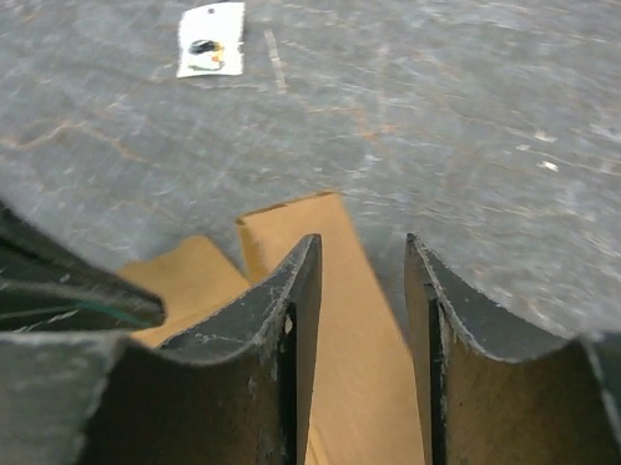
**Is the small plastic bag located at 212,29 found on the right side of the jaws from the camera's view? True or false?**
False.

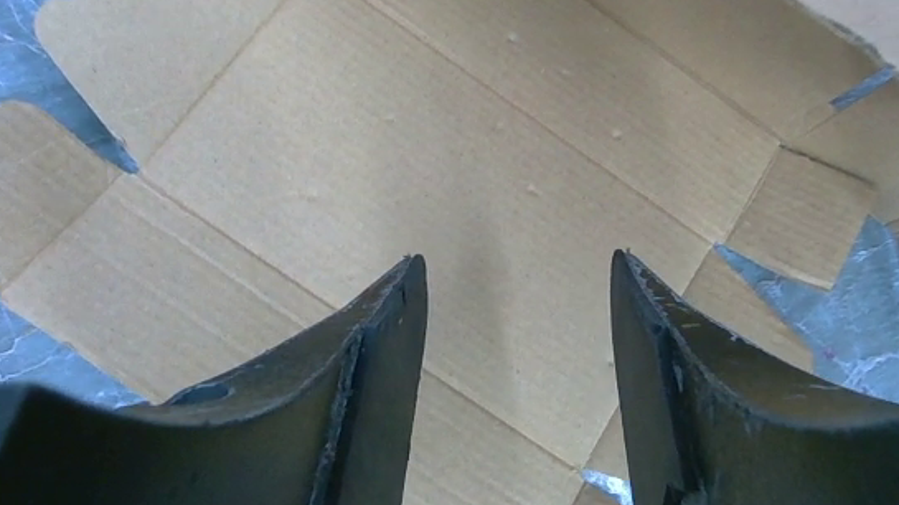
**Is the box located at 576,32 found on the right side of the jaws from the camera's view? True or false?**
True.

